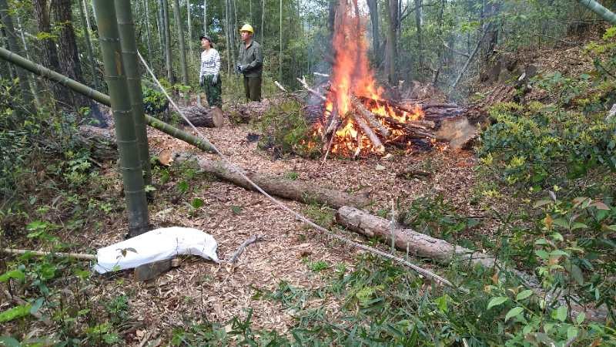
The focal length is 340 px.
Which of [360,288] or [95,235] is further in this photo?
[95,235]

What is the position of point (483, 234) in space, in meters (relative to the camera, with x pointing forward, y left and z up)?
(3.63, -1.85, -0.65)

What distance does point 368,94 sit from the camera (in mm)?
7660

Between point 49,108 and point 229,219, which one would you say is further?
point 49,108

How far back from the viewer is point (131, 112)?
2.93 m

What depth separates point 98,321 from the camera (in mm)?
2277

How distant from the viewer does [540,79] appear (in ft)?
14.1

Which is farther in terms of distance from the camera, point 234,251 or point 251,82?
point 251,82

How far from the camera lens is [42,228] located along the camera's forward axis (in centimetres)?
280

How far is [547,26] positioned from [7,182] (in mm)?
12798

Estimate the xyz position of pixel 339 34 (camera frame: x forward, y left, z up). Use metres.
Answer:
(8.12, -0.75, 3.27)

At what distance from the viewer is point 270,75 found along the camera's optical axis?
18250mm

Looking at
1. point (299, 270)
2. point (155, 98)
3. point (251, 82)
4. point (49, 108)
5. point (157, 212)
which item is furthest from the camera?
point (251, 82)

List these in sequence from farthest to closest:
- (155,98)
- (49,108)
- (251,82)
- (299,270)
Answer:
1. (251,82)
2. (155,98)
3. (49,108)
4. (299,270)

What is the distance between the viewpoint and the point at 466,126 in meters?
6.45

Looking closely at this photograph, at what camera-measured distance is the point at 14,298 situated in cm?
234

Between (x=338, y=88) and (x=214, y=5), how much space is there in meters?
18.5

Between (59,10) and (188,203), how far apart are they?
5.05 meters

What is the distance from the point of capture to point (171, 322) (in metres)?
2.43

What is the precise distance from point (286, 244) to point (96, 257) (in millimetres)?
1652

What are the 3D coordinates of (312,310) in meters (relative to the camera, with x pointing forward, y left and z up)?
(2.57, -0.03, -1.02)

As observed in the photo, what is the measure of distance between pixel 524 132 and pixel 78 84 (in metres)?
5.27

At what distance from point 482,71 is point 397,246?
8465 millimetres
